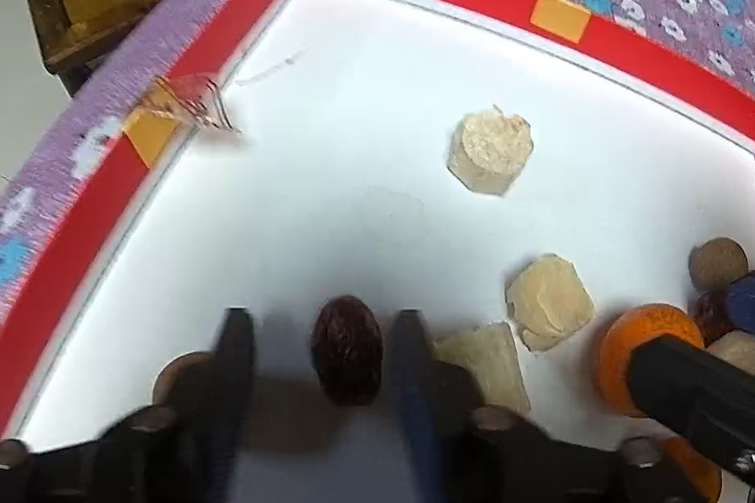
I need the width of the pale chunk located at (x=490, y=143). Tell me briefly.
Somewhere near 2.5 cm.
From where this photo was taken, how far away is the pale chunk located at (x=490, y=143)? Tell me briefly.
Around 15.8 cm.
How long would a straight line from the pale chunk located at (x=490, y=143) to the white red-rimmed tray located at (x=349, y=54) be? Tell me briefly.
approx 7.5 cm
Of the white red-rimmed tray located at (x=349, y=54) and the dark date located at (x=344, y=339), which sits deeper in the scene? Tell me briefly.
The farther one is the white red-rimmed tray.
